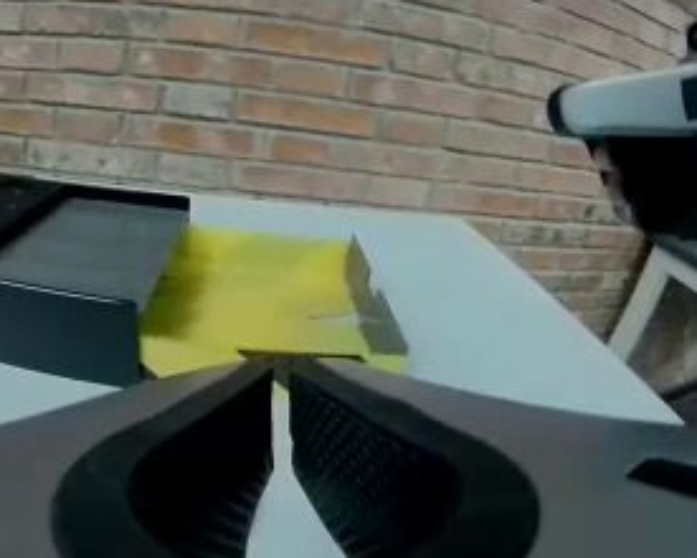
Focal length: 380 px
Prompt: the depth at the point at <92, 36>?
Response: 42.5cm.

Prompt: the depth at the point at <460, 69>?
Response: 58.6cm.

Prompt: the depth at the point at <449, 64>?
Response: 57.7cm.

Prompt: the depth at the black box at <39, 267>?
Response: 24.4cm.

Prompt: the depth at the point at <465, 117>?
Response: 63.3cm.

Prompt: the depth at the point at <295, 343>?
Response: 34.4cm.

